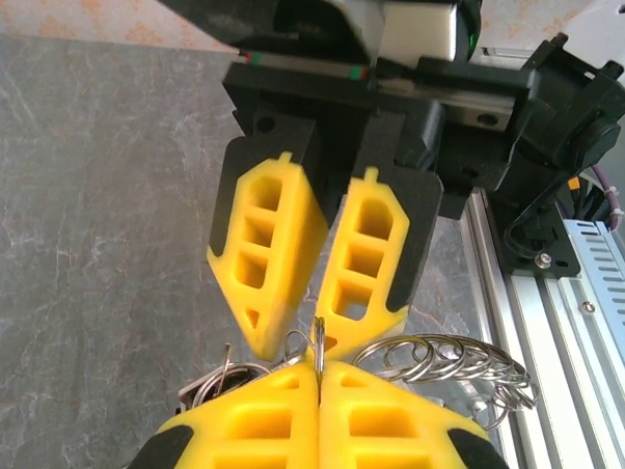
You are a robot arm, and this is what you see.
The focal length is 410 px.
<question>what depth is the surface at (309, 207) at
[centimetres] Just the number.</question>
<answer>13.7</answer>
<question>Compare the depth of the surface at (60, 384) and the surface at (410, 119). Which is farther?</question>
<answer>surface at (60, 384)</answer>
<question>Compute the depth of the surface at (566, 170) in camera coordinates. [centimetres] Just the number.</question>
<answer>33.8</answer>
